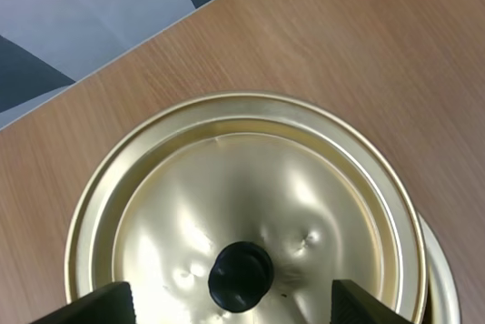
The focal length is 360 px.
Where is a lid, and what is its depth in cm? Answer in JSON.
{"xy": [234, 188], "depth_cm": 17.9}
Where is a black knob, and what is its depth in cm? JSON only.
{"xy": [241, 273], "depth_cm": 15.4}
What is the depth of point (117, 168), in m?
0.176
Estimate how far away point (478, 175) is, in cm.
22.9
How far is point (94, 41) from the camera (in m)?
0.314
